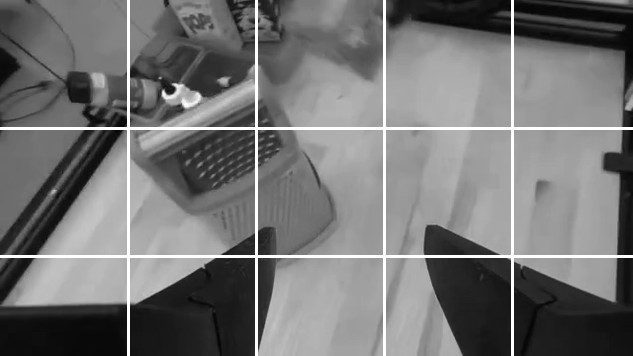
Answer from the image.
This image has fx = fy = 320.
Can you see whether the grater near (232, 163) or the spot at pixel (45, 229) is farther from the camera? The spot at pixel (45, 229).
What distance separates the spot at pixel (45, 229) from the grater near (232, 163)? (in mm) About 396 millimeters.
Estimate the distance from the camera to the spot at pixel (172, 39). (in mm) About 494 millimeters.
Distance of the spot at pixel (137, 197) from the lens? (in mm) About 479 millimeters.
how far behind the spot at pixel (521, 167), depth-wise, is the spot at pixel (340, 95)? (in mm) About 86 millimeters.
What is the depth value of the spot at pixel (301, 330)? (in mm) About 375 millimeters.
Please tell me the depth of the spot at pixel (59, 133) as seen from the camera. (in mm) About 1667 millimeters.
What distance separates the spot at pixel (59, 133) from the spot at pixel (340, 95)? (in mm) About 1819 millimeters.
